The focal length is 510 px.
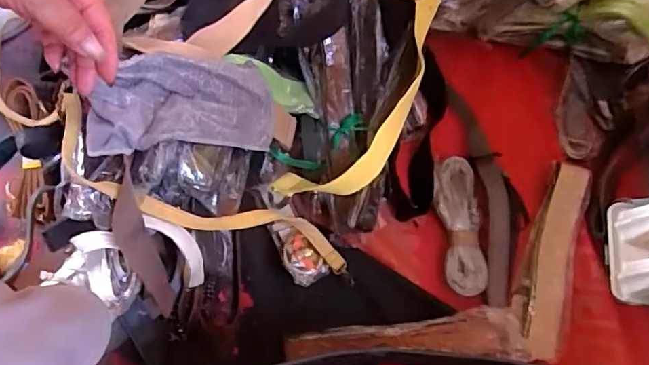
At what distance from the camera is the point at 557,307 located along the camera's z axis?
0.64m

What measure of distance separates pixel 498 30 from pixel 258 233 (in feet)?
1.41

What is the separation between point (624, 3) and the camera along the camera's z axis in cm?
68.3

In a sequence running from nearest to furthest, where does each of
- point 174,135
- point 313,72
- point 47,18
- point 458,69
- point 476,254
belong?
point 47,18 < point 174,135 < point 313,72 < point 476,254 < point 458,69

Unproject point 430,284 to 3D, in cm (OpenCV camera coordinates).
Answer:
(13.0, 12.9, 66.3)

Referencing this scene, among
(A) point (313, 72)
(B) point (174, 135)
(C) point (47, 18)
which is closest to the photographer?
(C) point (47, 18)

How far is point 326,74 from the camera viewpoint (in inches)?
22.93

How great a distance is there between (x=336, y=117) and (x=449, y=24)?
237 millimetres

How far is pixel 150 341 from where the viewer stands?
0.56 metres

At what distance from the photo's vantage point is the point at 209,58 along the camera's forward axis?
1.684 feet

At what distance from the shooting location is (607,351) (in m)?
0.68

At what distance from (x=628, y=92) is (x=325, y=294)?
479mm

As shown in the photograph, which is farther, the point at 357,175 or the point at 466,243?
the point at 466,243

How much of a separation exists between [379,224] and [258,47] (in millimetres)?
246

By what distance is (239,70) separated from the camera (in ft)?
1.75

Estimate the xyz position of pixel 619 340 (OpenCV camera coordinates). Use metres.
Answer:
(0.359, 0.196, 0.682)

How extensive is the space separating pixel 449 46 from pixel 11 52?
0.60 m

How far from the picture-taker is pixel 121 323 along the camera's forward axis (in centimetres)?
55.2

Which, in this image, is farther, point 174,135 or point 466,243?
point 466,243

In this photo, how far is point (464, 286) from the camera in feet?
2.13

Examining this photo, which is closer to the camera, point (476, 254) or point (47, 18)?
point (47, 18)

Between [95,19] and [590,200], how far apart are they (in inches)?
24.97

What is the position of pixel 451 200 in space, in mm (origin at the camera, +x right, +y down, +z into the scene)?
(159, 23, 683)
